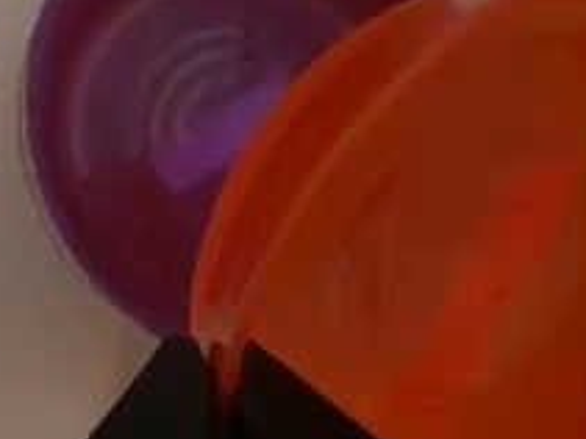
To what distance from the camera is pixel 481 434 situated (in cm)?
15.2

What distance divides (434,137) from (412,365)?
3.7 cm

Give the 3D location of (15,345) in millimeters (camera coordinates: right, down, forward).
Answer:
(-78, 36, 245)

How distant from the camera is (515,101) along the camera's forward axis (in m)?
0.14

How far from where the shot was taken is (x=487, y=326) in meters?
0.15

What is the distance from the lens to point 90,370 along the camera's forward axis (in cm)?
25.2

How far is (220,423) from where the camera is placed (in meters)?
0.09

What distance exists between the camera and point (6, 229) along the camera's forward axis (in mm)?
246

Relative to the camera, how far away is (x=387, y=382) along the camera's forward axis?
148 millimetres

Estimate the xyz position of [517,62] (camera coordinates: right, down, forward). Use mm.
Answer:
(32, -23, 140)

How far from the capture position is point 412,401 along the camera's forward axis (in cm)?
15.0

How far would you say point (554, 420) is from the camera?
155 millimetres

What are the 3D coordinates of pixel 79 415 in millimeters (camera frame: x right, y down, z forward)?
(-61, 56, 251)
